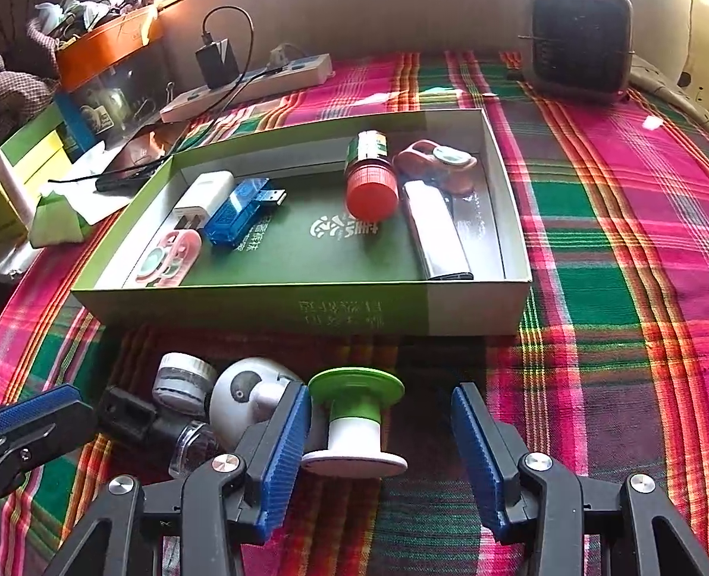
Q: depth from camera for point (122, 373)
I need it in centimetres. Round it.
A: 17 cm
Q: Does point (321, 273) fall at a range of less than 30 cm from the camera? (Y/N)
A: Y
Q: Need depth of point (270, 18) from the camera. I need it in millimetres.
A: 472 mm
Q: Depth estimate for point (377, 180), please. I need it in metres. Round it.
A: 0.18 m
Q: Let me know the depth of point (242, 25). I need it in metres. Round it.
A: 0.49 m
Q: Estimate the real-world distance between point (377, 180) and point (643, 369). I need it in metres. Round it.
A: 0.15 m
